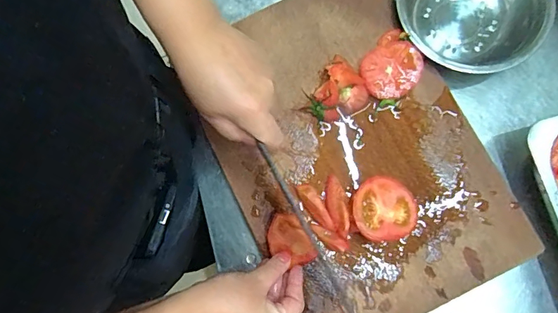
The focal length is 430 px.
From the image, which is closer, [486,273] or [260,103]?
[260,103]

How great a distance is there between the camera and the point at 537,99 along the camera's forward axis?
53.4 cm

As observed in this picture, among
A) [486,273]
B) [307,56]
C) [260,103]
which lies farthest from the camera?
[307,56]

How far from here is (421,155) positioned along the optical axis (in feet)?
1.626

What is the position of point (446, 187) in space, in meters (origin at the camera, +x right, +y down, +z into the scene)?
(0.188, 0.035, 0.487)

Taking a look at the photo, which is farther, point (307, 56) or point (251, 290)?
point (307, 56)

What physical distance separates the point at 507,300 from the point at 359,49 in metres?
0.335

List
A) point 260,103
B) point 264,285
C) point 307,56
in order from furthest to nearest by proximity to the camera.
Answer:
point 307,56 > point 264,285 > point 260,103

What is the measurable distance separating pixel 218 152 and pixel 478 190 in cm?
29.9

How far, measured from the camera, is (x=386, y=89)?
0.496 m

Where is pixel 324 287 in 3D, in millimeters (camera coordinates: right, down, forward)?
(49, 143, 471)

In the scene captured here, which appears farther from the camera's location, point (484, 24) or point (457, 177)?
point (484, 24)

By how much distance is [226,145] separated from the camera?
0.505 m

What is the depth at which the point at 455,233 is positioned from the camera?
18.73 inches

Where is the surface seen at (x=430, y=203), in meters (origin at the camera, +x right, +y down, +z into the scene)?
(0.168, 0.052, 0.480)

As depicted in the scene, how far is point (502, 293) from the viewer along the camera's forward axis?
19.27 inches

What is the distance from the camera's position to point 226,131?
38.5cm

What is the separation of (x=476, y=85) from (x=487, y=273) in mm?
229

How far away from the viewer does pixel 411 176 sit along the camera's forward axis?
0.492 meters

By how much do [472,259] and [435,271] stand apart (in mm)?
42

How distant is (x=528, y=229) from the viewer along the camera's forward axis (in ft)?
1.565

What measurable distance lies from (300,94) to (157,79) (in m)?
0.183

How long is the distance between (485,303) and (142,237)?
1.254 ft
